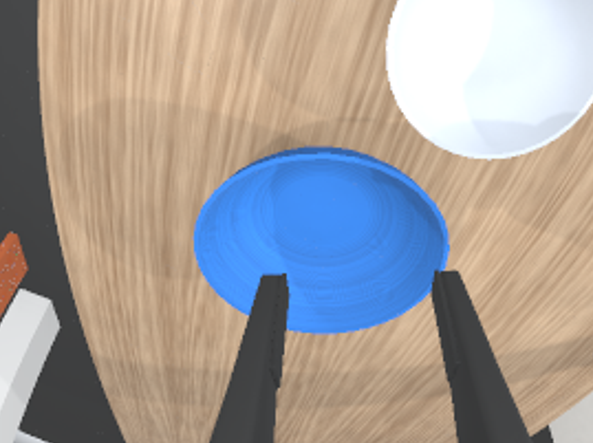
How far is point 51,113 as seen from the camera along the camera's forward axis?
242mm

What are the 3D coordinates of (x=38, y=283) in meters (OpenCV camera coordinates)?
(-1.078, 0.289, 1.565)

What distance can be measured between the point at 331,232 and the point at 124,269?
0.177 metres

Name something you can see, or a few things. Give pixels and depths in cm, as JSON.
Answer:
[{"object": "bowl", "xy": [499, 42], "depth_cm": 18.8}]

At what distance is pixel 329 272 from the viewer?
29.7 centimetres

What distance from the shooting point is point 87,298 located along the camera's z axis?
37.0cm

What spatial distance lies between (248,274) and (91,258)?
0.481ft

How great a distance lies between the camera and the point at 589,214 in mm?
266

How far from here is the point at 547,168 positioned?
9.51 inches

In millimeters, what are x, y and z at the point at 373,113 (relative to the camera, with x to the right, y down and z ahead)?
(42, -59, 227)

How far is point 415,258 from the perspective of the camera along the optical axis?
261mm

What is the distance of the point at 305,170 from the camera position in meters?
0.250

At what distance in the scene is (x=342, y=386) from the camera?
43.9cm
